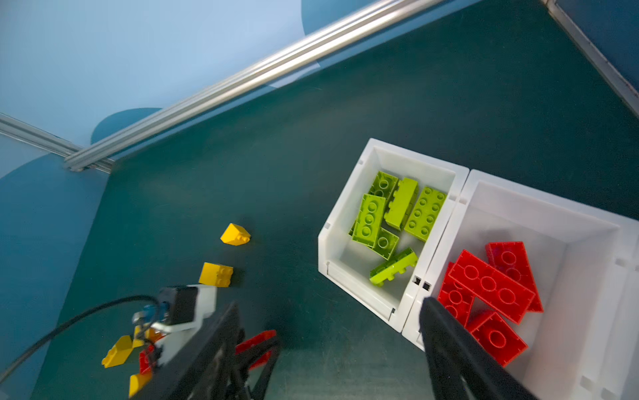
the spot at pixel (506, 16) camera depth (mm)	370
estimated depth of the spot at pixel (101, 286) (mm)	537
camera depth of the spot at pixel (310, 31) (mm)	446
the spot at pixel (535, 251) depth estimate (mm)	252
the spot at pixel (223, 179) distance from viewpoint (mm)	502
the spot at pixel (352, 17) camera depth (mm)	392
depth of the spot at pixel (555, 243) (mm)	247
